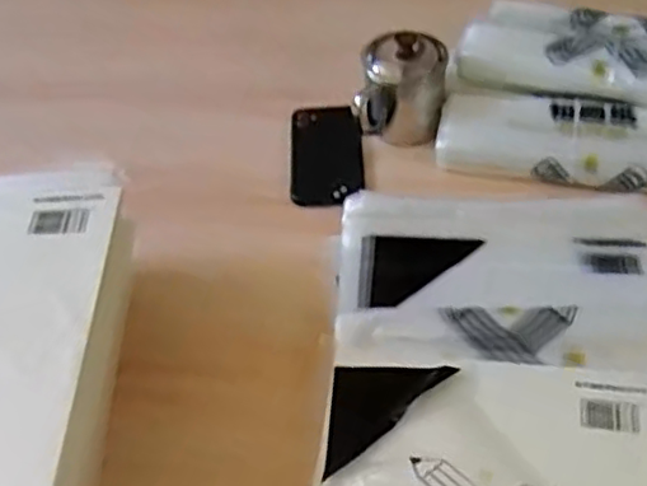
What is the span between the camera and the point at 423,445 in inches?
22.65

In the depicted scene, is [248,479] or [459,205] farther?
[459,205]

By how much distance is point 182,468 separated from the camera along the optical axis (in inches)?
25.60

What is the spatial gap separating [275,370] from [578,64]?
0.433 metres

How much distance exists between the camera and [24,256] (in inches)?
23.31

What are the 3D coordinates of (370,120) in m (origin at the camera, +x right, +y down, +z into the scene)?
(0.051, -0.132, 0.845)

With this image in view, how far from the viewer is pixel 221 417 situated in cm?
69.9

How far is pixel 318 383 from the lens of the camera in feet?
2.153

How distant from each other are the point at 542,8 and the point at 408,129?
0.216 meters

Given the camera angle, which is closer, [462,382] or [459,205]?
[462,382]

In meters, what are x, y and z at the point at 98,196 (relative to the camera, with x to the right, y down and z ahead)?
(-0.180, -0.037, 0.638)

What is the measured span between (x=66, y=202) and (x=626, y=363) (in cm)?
46.8

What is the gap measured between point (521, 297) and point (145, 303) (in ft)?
1.159

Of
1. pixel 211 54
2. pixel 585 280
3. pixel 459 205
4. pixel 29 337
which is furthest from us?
pixel 211 54

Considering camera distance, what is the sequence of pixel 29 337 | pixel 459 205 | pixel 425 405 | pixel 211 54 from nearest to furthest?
pixel 29 337 → pixel 425 405 → pixel 459 205 → pixel 211 54

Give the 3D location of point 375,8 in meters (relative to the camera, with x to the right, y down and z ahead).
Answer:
(0.070, -0.314, 1.049)

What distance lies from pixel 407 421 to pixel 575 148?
0.348 meters

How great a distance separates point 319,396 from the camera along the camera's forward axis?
645 mm

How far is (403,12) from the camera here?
3.462ft

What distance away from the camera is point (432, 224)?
0.741 metres

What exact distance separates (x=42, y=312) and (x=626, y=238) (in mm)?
506

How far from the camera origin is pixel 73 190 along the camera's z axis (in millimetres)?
646

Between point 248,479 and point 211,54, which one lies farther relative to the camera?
point 211,54
